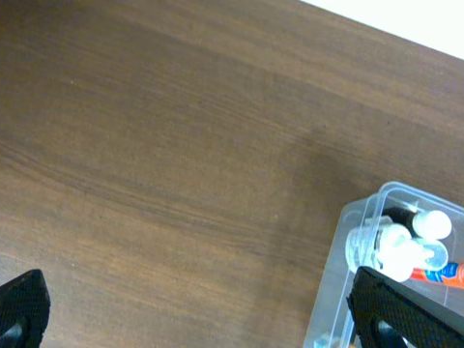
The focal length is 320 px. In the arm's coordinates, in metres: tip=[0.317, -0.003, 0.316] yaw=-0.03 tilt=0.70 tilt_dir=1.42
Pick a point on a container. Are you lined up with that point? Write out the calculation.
Container: at (323, 333)
Spot straight below the gripper: (175, 258)
Gap right in the picture ≈ 0.196 m
Gap up in the picture ≈ -0.094 m
Picture right, in the arm's axes = (cos(yaw), sin(yaw)) = (cos(-0.03), sin(-0.03)) = (1.000, -0.030)
Picture up, in the arm's axes = (-sin(yaw), cos(yaw)) = (0.030, 1.000)
Move = gap right × picture right + gap up × picture up = 0.196 × (1.000, -0.030) + (-0.094) × (0.030, 1.000) = (0.193, -0.100) m
Goal = tip + move = (0.317, -0.003) + (0.193, -0.100) = (0.510, -0.103) m
Length of the move = √(0.193² + (-0.100)²) = 0.217 m
Lined up (within 0.02 m)? 0.217 ≥ 0.02, so no
